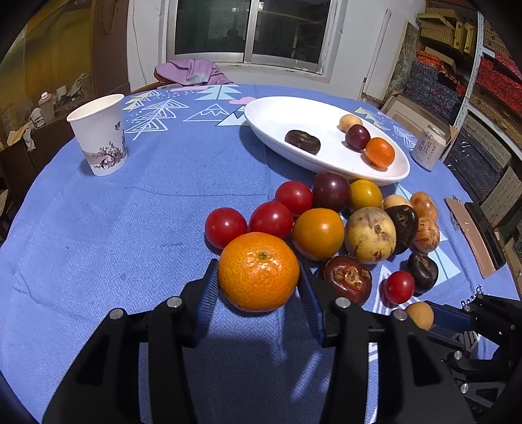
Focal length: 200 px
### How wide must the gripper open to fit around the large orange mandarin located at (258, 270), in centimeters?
about 4.4 cm

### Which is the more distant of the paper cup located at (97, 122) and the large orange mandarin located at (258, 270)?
the paper cup

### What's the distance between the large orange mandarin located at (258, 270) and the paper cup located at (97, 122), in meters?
about 0.204 m

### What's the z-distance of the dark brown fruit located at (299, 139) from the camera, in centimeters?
about 21.3 cm

